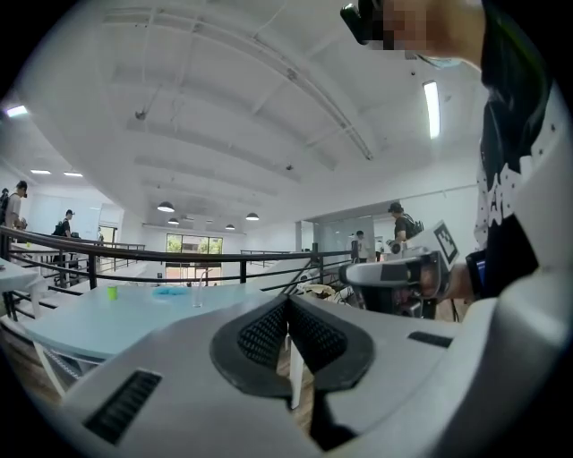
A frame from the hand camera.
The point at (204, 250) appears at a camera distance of 606.2 cm.
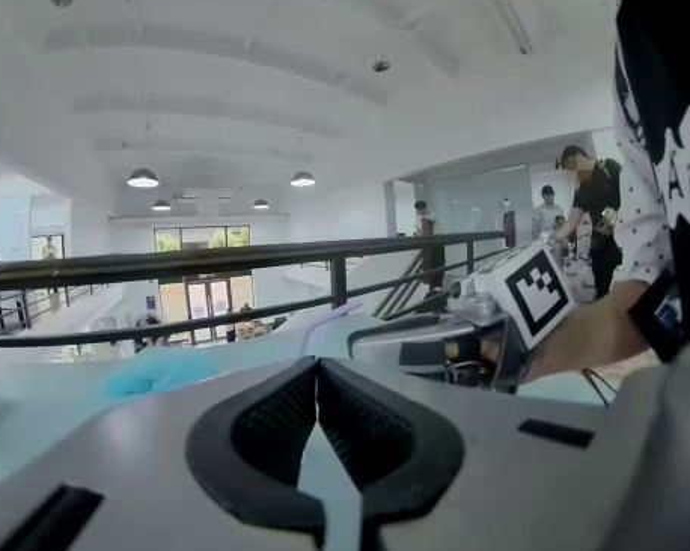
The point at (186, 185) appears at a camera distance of 517.3 cm.
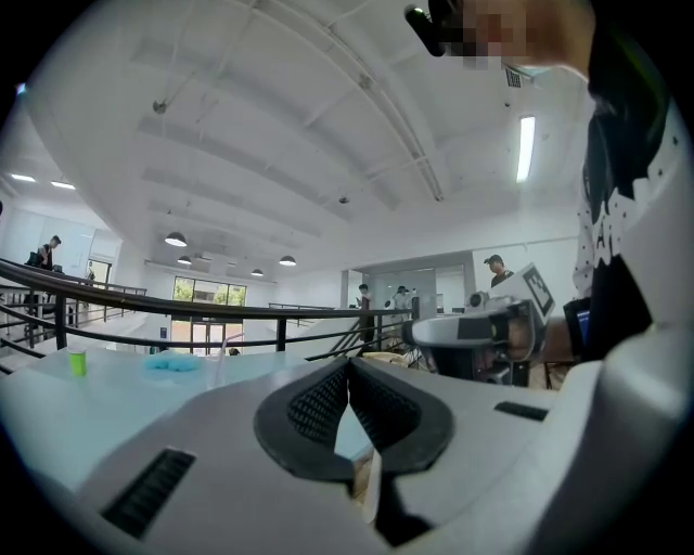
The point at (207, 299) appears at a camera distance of 512.5 cm.
